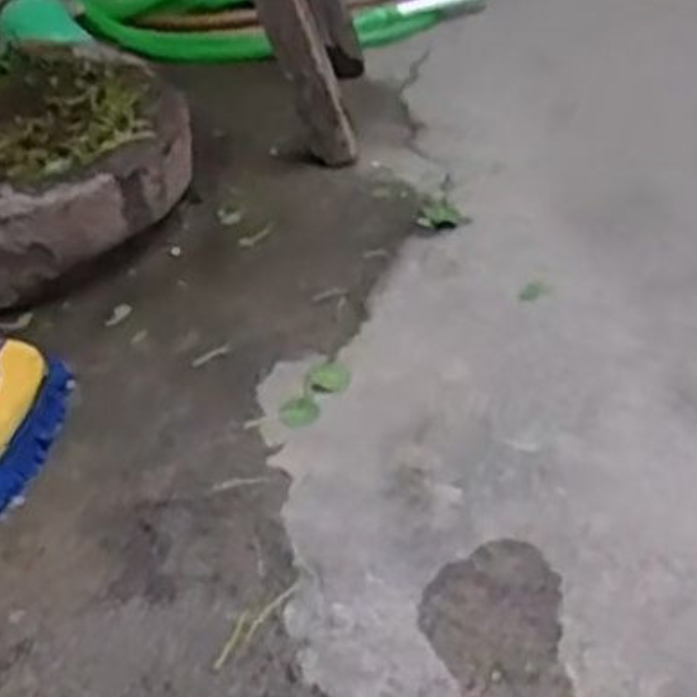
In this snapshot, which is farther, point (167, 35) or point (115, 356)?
point (167, 35)

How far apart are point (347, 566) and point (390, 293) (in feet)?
1.28

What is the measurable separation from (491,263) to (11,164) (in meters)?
0.55

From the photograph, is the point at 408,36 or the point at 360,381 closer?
the point at 360,381

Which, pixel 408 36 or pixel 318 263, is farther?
pixel 408 36

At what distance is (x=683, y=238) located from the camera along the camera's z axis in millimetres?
1372

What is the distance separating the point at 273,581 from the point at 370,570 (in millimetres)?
80

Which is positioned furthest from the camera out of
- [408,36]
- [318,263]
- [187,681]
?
[408,36]

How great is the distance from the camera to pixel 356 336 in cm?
129.9

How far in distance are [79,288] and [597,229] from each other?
23.74 inches

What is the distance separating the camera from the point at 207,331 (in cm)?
132.0

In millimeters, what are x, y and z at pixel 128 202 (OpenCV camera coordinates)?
(-244, -162, 1352)

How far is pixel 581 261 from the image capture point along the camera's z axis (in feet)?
4.53

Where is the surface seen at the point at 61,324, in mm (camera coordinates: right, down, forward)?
(-312, -26, 1334)

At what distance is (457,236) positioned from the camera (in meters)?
1.43

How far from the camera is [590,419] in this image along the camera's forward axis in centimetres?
116.7

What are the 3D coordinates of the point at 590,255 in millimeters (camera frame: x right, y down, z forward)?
(268, -104, 1391)

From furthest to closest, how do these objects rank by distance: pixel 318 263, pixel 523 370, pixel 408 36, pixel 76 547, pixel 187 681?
pixel 408 36 → pixel 318 263 → pixel 523 370 → pixel 76 547 → pixel 187 681

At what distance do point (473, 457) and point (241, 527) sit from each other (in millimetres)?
219

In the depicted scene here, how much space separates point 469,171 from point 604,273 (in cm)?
28.3

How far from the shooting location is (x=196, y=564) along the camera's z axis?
106.0 centimetres

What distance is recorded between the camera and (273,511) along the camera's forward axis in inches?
43.40

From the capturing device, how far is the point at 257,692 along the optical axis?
0.95m
